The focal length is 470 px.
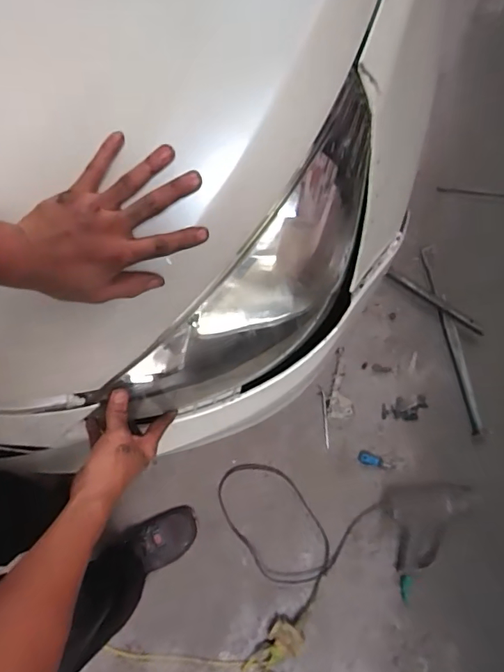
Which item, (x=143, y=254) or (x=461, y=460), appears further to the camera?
(x=461, y=460)

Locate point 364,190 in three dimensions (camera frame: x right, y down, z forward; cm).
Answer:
(13.0, -16.9, 54.0)

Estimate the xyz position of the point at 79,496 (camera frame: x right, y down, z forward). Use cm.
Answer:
(-17.6, 16.4, 47.5)

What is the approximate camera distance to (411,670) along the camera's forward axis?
3.660ft

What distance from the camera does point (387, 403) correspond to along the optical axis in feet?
4.12

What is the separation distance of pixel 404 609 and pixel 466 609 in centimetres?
36.5

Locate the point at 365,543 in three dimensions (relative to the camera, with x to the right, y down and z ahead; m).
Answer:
(0.285, 0.523, 1.171)

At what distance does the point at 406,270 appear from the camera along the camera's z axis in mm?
1326

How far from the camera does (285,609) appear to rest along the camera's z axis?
114.0cm

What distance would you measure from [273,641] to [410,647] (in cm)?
33.1

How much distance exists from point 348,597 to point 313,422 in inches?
16.94

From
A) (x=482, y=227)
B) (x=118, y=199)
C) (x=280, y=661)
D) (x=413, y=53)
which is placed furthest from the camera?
(x=482, y=227)

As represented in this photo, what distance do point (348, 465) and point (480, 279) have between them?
2.195 feet

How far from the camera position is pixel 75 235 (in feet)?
1.39

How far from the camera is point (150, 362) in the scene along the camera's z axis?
2.117 ft

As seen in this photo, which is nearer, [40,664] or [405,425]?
[40,664]

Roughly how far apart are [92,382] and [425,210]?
1139mm

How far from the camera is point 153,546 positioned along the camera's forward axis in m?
1.13

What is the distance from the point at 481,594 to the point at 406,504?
1.527 ft

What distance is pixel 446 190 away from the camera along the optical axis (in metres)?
1.38

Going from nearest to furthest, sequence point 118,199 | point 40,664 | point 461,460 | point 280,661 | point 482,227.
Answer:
1. point 40,664
2. point 118,199
3. point 280,661
4. point 461,460
5. point 482,227

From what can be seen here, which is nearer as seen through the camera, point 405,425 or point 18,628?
point 18,628

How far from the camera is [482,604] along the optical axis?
134.8 cm
